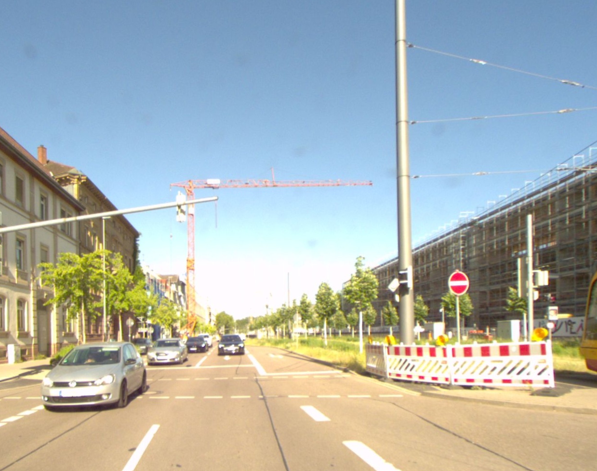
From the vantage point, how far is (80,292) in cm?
2266

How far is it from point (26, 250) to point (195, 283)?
44.8m

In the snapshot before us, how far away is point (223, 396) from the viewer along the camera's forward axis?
1085 centimetres

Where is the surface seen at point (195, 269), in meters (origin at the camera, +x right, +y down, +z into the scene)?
(-16.93, 5.20, 69.32)

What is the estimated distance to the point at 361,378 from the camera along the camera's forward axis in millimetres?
14488

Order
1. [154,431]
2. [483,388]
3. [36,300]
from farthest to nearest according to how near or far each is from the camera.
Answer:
[36,300], [483,388], [154,431]

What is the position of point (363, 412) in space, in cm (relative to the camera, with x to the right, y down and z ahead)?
(126, 355, 871)

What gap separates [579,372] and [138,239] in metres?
51.3

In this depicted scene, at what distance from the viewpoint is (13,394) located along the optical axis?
11485 mm

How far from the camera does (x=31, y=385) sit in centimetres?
1351

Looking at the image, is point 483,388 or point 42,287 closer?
point 483,388

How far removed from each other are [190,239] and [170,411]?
63.3m

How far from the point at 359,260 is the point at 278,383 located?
13.8 m

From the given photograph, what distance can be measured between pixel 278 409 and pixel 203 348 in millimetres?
27619

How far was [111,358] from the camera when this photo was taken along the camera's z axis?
32.5 ft

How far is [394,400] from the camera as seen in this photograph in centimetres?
1006

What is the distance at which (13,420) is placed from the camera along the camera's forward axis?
766cm

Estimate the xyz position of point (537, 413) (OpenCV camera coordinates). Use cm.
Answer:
(416, 321, 822)

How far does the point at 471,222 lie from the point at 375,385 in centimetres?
7834

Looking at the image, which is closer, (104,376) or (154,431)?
(154,431)

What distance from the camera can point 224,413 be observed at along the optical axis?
8.43 m

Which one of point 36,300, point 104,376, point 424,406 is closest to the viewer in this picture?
point 104,376

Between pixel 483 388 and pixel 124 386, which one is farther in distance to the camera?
pixel 483 388
